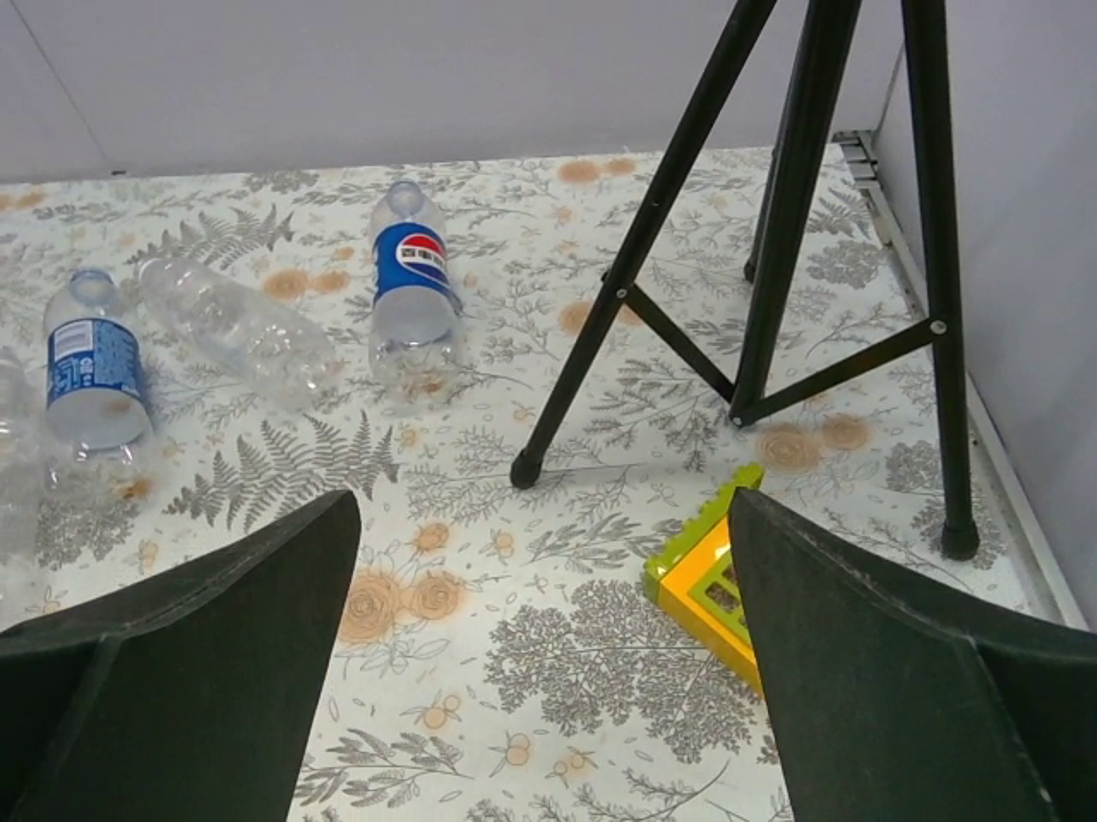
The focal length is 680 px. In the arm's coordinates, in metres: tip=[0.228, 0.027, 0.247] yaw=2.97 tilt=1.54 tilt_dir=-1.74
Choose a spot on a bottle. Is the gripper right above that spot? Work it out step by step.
Bottle: at (276, 350)
Where the gripper would land: (588, 752)
Error right in the image ≈ -0.234 m
Error up in the image ≈ 0.288 m
Image right, in the arm's axes = (cos(yaw), sin(yaw)) = (cos(2.97), sin(2.97)) = (-0.985, 0.171)
Image up, in the arm's axes = (-sin(yaw), cos(yaw)) = (-0.171, -0.985)
Move = error right × image right + error up × image up = -0.234 × (-0.985, 0.171) + 0.288 × (-0.171, -0.985) = (0.181, -0.324) m
Goal = tip + move = (0.228, 0.027) + (0.181, -0.324) = (0.409, -0.297) m
Length of the move = √(0.181² + (-0.324)²) = 0.371 m
Lined up (within 0.02 m)? 0.371 ≥ 0.02, so no
